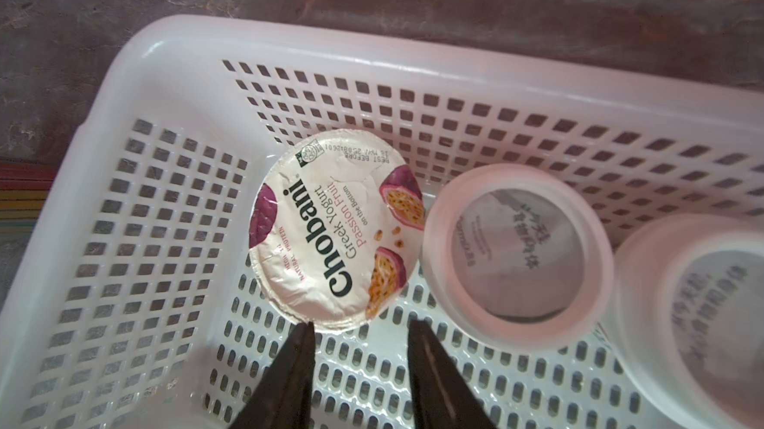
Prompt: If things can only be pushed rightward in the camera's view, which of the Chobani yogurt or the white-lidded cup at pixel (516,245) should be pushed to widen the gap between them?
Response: the white-lidded cup

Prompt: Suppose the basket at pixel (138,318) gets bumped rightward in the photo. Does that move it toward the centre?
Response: yes

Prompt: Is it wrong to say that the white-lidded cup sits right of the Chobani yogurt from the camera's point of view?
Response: no

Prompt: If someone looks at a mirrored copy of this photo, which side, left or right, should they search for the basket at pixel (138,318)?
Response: right

